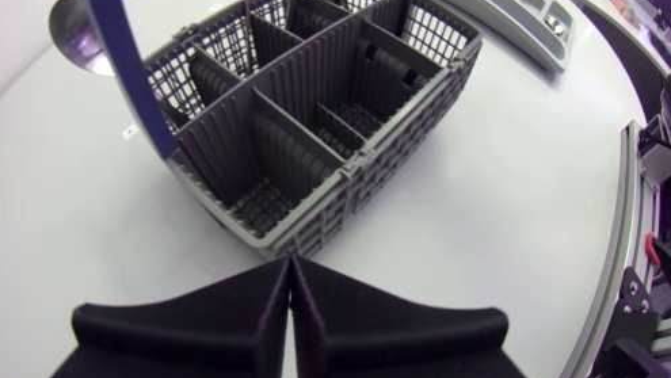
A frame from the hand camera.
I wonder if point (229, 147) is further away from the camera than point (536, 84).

Nope.

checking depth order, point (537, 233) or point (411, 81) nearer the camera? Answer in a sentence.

I'd say point (411, 81).

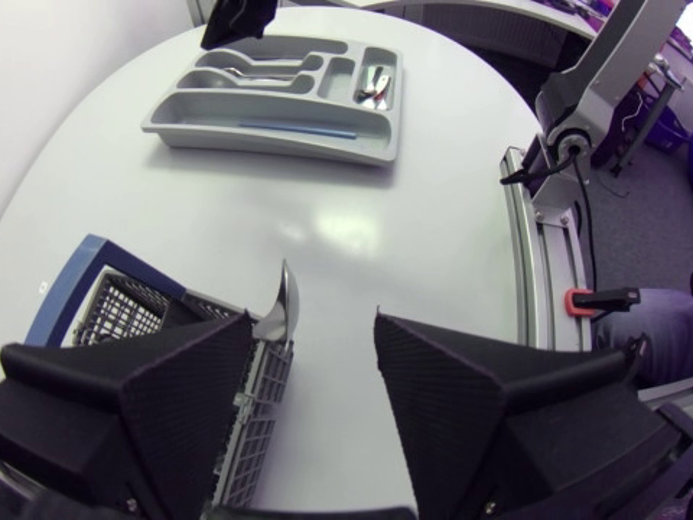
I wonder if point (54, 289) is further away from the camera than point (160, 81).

Nope.

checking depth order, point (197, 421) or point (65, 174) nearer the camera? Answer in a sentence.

I'd say point (197, 421).

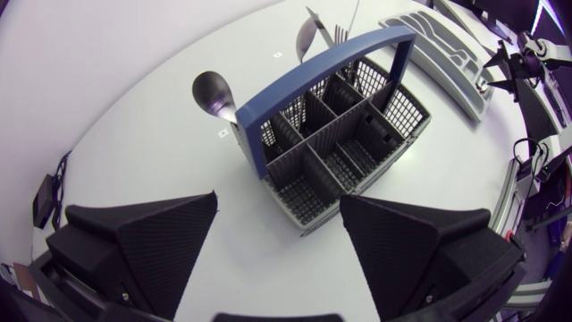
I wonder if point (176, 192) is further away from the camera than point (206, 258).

Yep.

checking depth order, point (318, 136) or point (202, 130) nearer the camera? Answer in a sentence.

I'd say point (318, 136).

